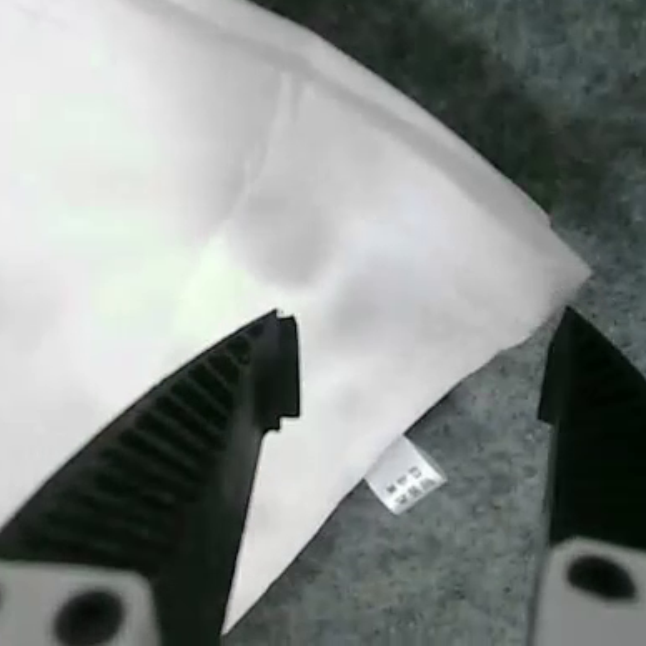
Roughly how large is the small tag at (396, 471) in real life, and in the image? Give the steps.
Actual span ≈ 1.3 cm
Endpoints: (382, 457), (422, 497)
Span in pixels = √((422 - 382)² + (497 - 457)²) = 57 px
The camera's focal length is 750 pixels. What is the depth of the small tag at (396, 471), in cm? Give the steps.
Depth = focal length × actual span / span in pixels = 750 × 1.3 / 57 = 17.1 cm
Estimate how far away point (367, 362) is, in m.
0.145
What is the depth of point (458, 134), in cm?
13.4
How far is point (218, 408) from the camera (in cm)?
10.5
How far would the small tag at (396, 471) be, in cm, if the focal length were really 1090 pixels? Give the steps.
Depth = focal length × actual span / span in pixels = 1090 × 1.3 / 57 = 24.9 cm
